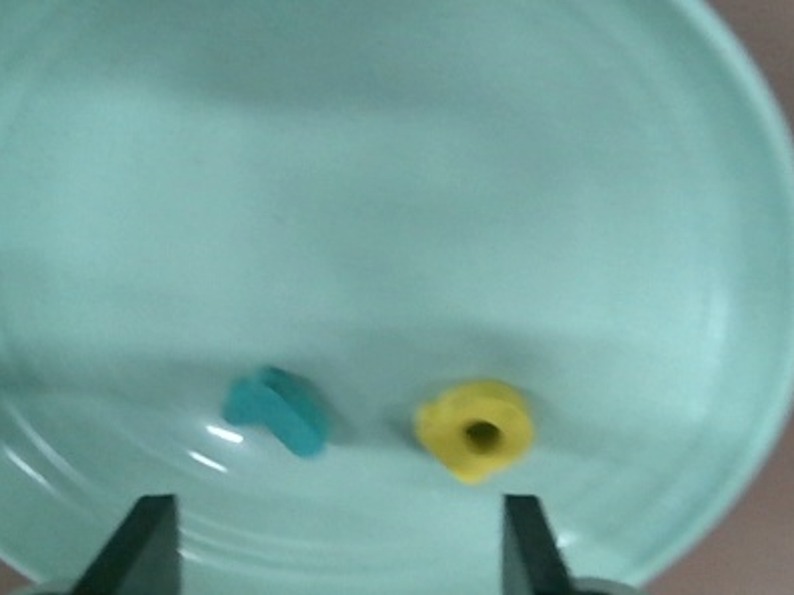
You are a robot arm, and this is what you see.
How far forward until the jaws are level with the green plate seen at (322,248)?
1.5 cm
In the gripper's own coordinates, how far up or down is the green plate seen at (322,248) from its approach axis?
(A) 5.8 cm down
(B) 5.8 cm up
B
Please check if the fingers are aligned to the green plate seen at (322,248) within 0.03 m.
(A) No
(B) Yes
A
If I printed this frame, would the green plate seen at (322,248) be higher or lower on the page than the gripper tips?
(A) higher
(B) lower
A
